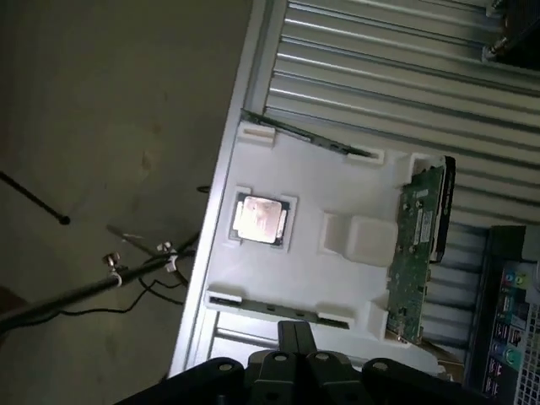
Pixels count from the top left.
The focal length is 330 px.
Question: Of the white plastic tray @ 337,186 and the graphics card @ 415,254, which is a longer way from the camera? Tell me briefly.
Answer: Farther: the white plastic tray

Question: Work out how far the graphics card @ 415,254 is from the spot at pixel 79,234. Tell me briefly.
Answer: ~1264 millimetres

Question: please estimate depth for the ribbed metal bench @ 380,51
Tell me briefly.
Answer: 362 millimetres.

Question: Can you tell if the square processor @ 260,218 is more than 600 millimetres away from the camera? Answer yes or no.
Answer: no

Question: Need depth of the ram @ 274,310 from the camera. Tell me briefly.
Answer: Looks like 325 millimetres.

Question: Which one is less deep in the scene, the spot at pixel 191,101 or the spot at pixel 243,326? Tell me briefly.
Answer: The spot at pixel 243,326, it seems.

